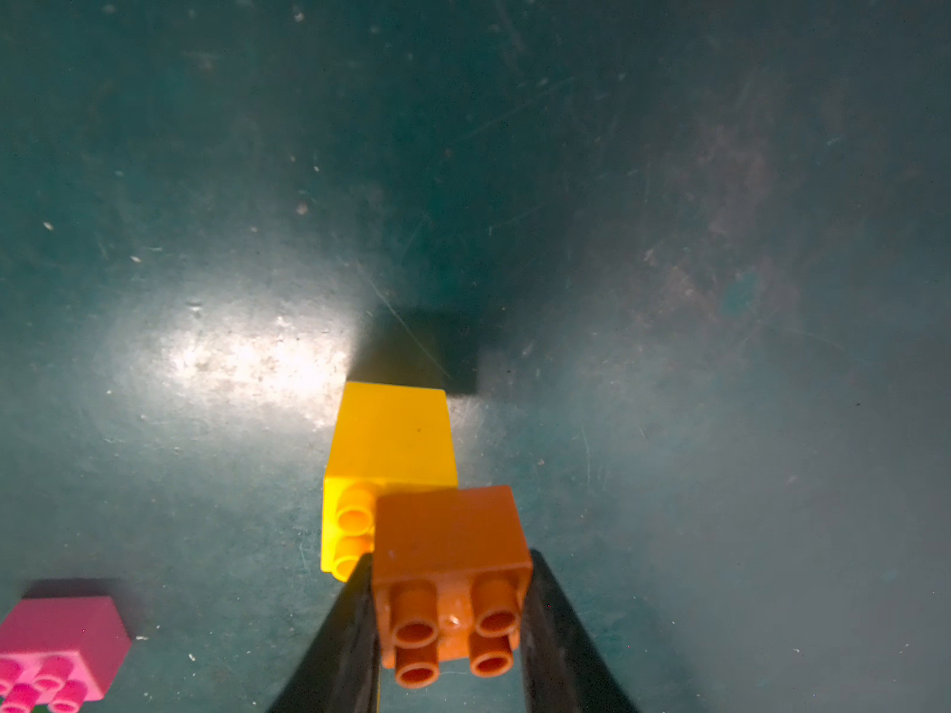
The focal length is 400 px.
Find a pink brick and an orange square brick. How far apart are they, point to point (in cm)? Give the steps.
Pink brick: at (52, 657), depth ≈ 14.0 cm
Orange square brick: at (452, 568), depth ≈ 7.2 cm
Gap in the image plane ≈ 15.2 cm
Depth gap = 14.0 − 7.2 = 6.8 cm
Straight-line distance = √(gap in the image plane² + depth gap²) = √(15.2² + 6.8²) = 16.7 cm
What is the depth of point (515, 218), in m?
0.108
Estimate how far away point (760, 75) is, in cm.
9.8
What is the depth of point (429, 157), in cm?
9.9
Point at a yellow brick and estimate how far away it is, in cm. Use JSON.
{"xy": [393, 451], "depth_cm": 10.1}
